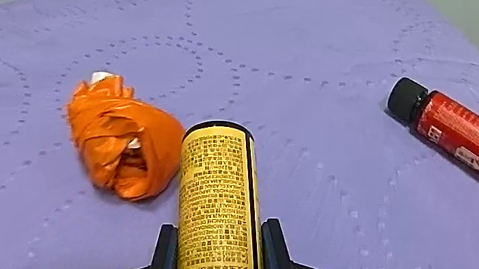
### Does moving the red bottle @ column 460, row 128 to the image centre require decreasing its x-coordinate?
yes

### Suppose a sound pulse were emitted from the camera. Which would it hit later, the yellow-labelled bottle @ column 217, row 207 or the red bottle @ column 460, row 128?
the red bottle

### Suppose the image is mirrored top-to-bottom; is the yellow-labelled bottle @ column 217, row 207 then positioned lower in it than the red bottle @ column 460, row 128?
no

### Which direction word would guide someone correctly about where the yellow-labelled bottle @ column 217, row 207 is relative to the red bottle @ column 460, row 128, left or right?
left

